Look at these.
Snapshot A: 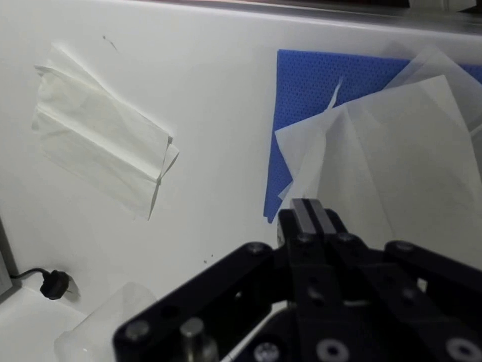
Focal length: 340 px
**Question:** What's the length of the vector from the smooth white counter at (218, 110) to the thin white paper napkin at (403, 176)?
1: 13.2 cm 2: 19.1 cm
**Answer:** 2

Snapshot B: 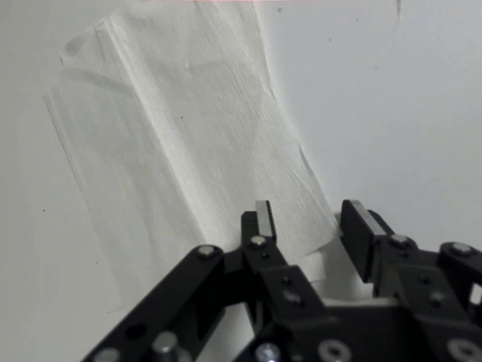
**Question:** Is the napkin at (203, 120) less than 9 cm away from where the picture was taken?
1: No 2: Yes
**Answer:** 1

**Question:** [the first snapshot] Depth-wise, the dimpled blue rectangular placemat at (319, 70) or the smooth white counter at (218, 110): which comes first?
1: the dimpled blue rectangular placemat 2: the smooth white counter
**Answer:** 1

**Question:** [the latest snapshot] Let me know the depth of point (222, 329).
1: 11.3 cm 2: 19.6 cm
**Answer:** 2

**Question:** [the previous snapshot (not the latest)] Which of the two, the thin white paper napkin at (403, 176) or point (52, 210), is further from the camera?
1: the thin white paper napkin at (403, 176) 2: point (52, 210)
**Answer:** 2

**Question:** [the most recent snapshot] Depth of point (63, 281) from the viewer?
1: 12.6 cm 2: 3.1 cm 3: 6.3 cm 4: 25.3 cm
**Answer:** 4

